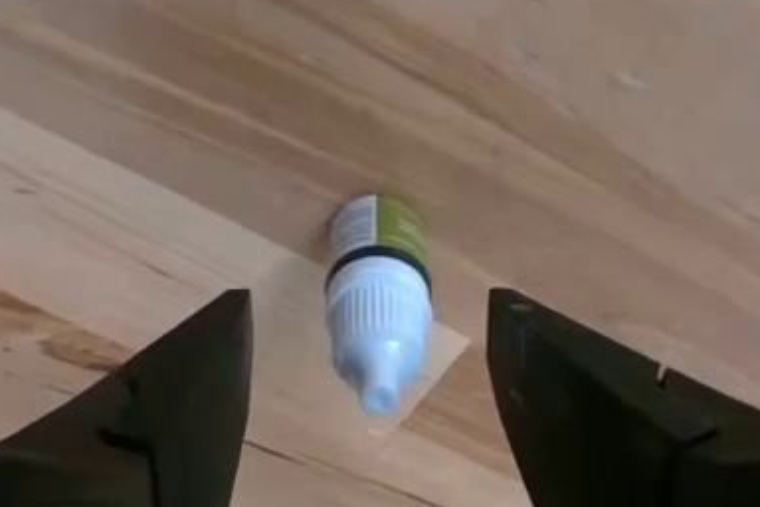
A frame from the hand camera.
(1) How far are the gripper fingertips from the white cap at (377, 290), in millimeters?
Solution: About 9 millimeters straight-line.
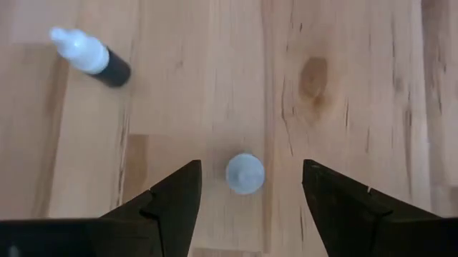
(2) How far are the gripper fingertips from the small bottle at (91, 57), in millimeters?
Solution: About 96 millimeters straight-line.
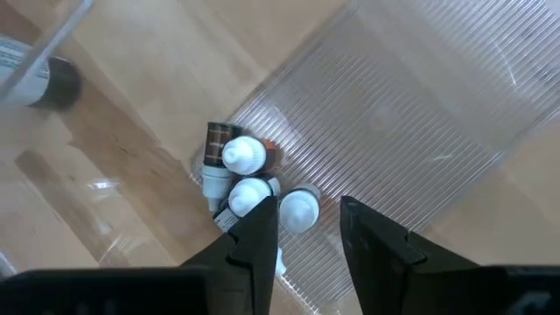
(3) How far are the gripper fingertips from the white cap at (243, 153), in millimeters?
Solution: About 42 millimeters straight-line.
